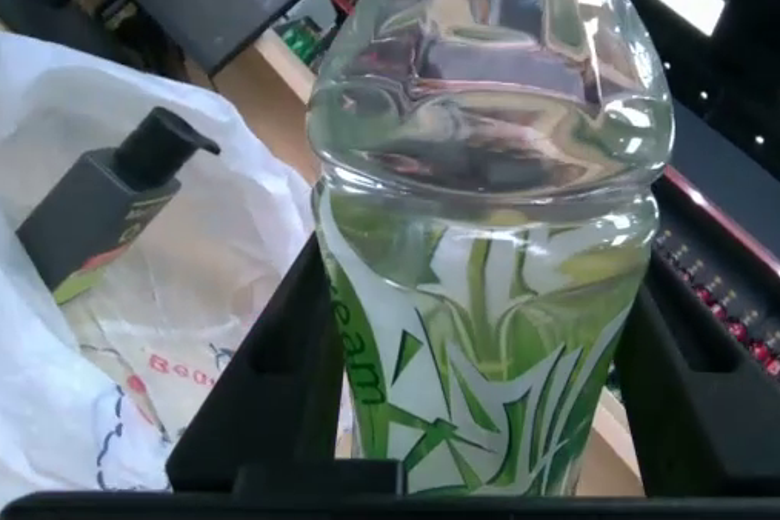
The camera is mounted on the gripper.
### What's the biggest dimension of the bottle at <119, 186>?
0.110 meters, roughly.

### Can you tell how far the bottle at <119, 186> is from the camera?
Around 0.253 meters.

### Measure the straight-line distance from the bottle at <119, 186> to the bag at <83, 376>.
I'd say 0.094 meters.

